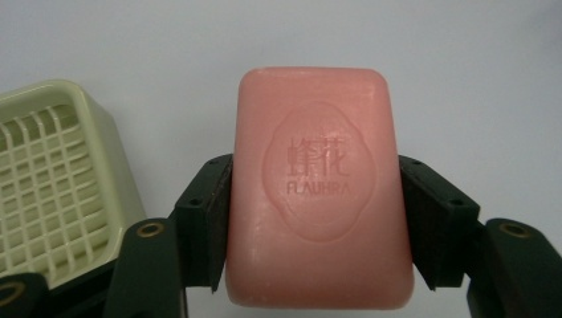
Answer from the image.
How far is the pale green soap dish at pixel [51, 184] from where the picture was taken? 156 millimeters.
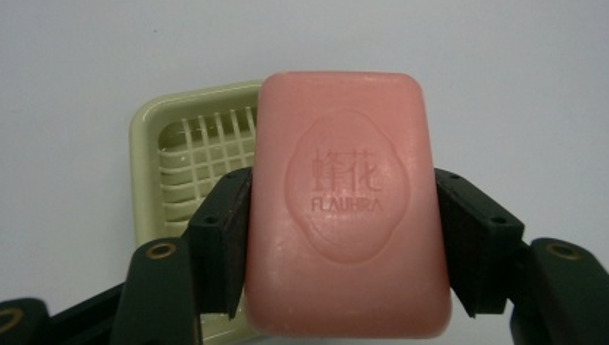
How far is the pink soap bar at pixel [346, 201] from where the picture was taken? 81 millimeters.
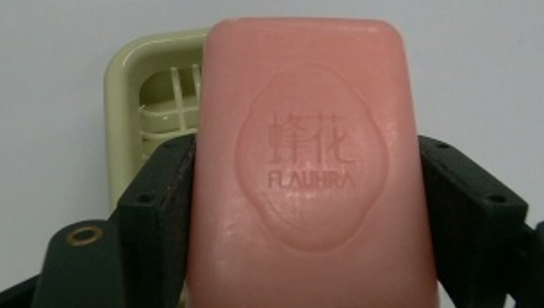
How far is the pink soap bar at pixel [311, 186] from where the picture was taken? 81 millimeters.
